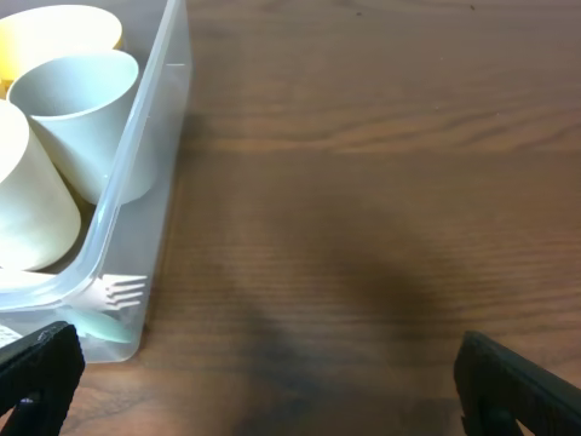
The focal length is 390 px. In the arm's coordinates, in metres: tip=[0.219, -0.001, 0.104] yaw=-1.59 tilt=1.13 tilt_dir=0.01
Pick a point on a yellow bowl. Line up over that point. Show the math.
Yellow bowl: pixel (44, 34)
Going straight down, the gripper lands: below the image
Gap right in the image ≈ -0.192 m
Gap up in the image ≈ 0.295 m
Image right, in the arm's axes = (cos(yaw), sin(yaw)) = (cos(-1.59), sin(-1.59)) = (-0.019, -1.000)
Image up, in the arm's axes = (-sin(yaw), cos(yaw)) = (1.000, -0.019)
Move = gap right × image right + gap up × image up = -0.192 × (-0.019, -1.000) + 0.295 × (1.000, -0.019) = (0.299, 0.186) m
New position = tip + move = (0.219, -0.001) + (0.299, 0.186) = (0.518, 0.185) m
Length of the move = √(0.299² + 0.186²) = 0.352 m
Lined up already (within 0.02 m)? 0.352 ≥ 0.02, so no
